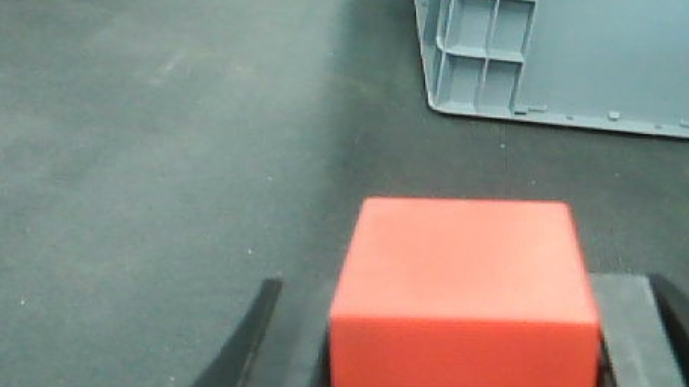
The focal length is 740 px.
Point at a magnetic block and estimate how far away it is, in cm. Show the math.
Pixel: (462, 345)
Endpoints: (329, 353), (599, 353)
Size in pixels = 599 - 329 = 270 px
Actual size ≈ 3.3 cm
Depth = focal length · actual size / size in pixels = 740 · 3.3 / 270 = 9.0 cm
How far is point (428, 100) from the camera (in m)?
0.774
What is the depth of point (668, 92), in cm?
77.7
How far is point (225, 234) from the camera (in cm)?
54.0
